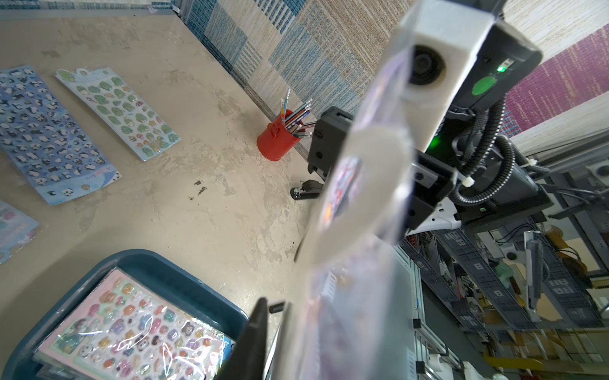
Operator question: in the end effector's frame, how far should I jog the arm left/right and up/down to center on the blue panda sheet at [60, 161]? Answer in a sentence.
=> In the gripper frame, pointing the fingers straight at the blue panda sheet at [60, 161] calls for a shift of 0.350 metres left and 0.027 metres down.
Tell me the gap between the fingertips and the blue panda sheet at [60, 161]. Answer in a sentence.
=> Distance from the claw tips to the blue panda sheet at [60, 161] is estimated at 0.423 metres.
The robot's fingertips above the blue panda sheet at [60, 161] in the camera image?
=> No.
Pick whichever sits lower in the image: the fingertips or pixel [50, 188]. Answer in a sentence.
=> In the image, the fingertips appear lower than pixel [50, 188].
